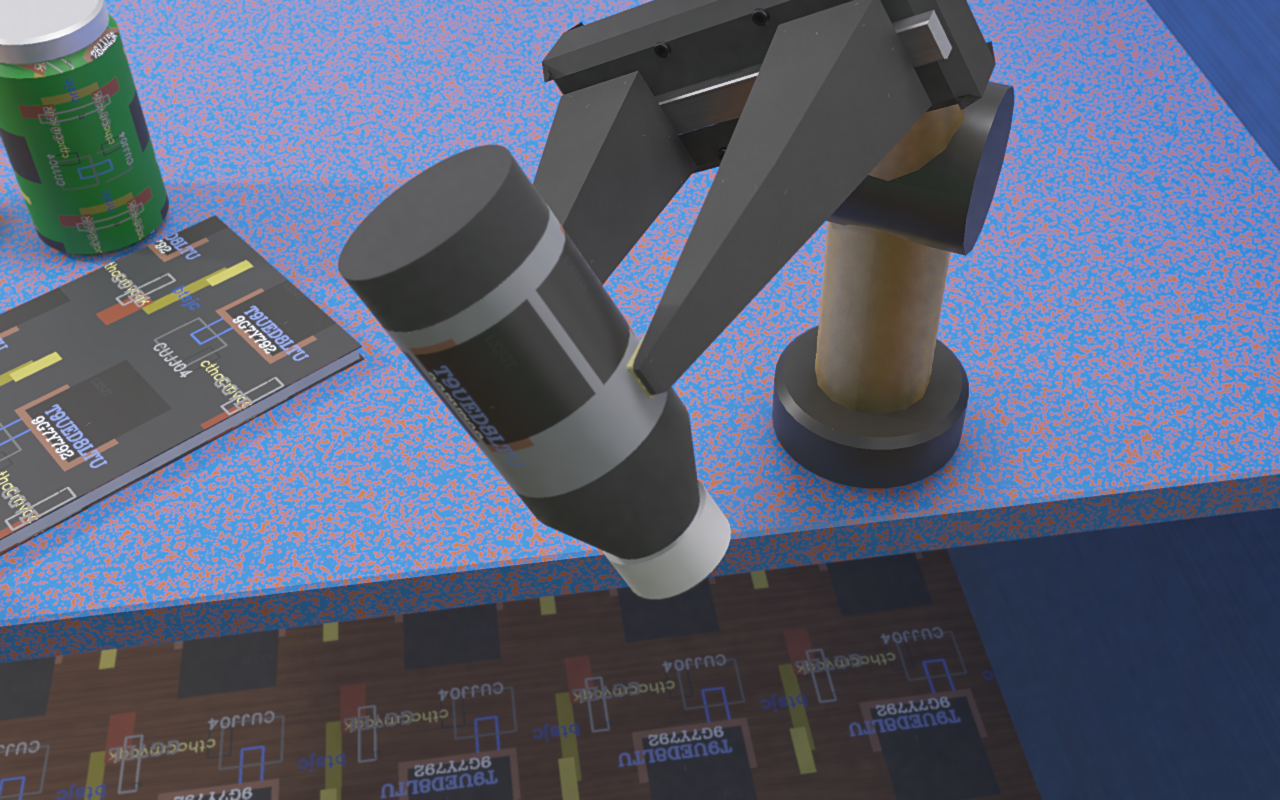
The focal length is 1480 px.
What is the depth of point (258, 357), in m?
0.781
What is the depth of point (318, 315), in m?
0.805
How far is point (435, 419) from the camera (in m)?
0.759
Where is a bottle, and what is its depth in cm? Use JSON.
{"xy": [537, 365], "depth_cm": 31.7}
